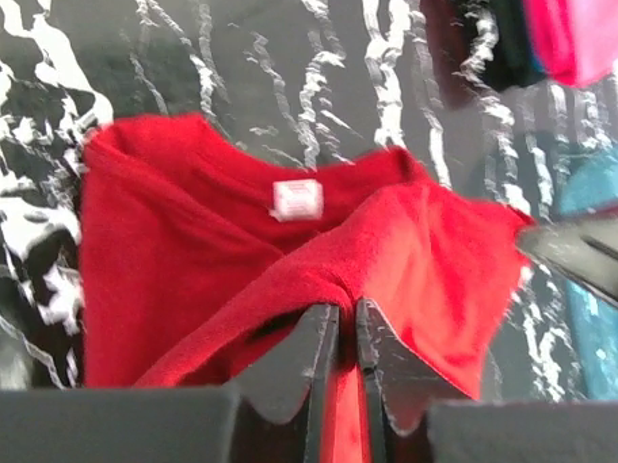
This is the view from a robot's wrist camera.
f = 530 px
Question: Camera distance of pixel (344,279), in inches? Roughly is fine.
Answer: 6 in

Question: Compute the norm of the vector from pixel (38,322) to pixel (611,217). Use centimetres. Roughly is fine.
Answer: 28 cm

